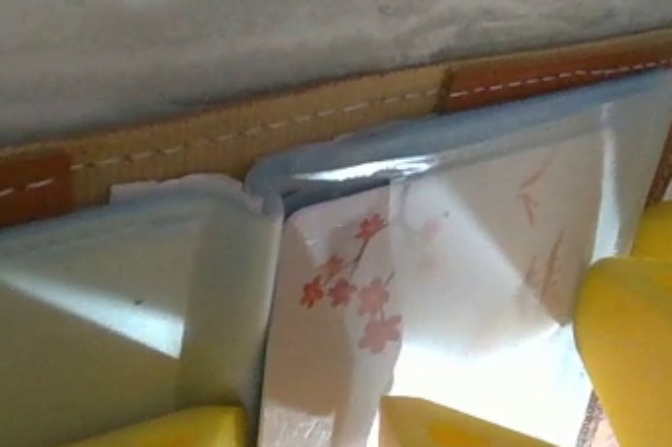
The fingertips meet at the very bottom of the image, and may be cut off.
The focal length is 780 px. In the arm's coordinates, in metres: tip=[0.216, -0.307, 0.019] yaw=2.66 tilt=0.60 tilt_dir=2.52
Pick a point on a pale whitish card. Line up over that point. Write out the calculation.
Pale whitish card: pixel (426, 286)
Spot straight below the gripper: (304, 439)
Gap right in the picture ≈ 0.017 m
Gap up in the picture ≈ 0.017 m
Picture right, in the arm's axes = (cos(yaw), sin(yaw)) = (cos(2.66), sin(2.66)) = (-0.886, 0.463)
Picture up, in the arm's axes = (-sin(yaw), cos(yaw)) = (-0.463, -0.886)
Move = gap right · picture right + gap up · picture up = 0.017 · (-0.886, 0.463) + 0.017 · (-0.463, -0.886) = (-0.023, -0.007) m
Goal = tip + move = (0.216, -0.307) + (-0.023, -0.007) = (0.193, -0.314) m
Length of the move = √((-0.023)² + (-0.007)²) = 0.024 m
Already lined up (within 0.02 m)? 0.024 ≥ 0.02, so no
